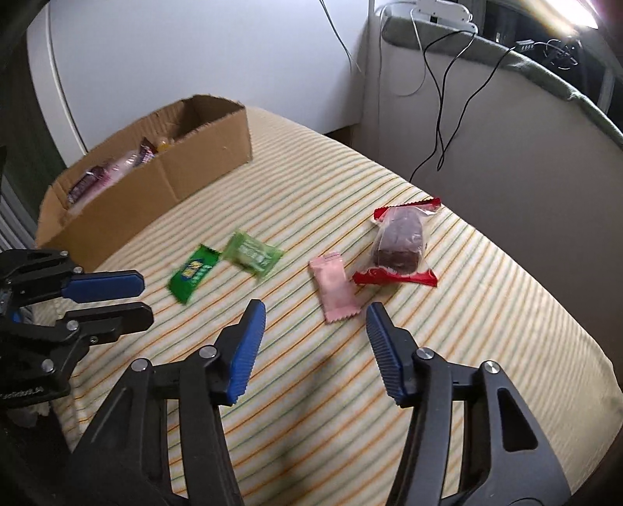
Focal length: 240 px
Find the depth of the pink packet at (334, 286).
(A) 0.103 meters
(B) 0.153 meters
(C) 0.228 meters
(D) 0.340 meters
(B)
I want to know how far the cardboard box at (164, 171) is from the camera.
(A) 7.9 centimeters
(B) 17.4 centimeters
(B)
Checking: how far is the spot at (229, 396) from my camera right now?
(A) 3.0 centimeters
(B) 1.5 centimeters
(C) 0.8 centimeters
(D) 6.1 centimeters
(D)
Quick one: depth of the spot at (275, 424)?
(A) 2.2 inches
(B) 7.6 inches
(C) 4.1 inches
(C)
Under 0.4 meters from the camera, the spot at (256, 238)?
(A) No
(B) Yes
(B)
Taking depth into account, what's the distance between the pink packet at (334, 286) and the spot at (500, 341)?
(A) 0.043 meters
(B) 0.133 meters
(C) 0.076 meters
(B)
